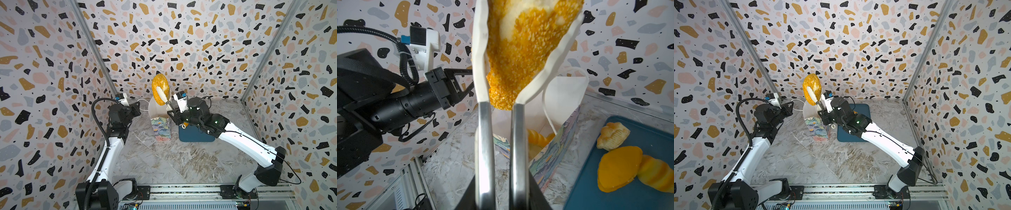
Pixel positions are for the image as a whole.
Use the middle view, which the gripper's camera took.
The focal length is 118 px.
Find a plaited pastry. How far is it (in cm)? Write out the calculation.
Location: (613, 135)
Opposite edges: (601, 148), (621, 124)
Span in pixels = √((621 - 601)² + (148 - 124)²) = 31 px
Real span ≈ 8.7 cm
Depth = focal length × real span / span in pixels = 118 × 8.7 / 31 = 33.1 cm
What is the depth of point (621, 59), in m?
0.395
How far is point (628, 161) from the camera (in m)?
0.300
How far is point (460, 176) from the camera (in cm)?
47.3
